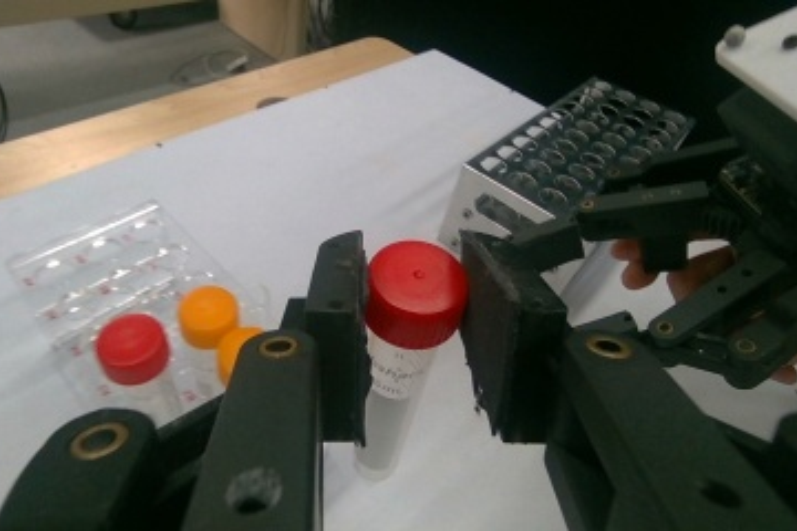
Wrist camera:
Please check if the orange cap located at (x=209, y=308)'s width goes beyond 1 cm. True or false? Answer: True
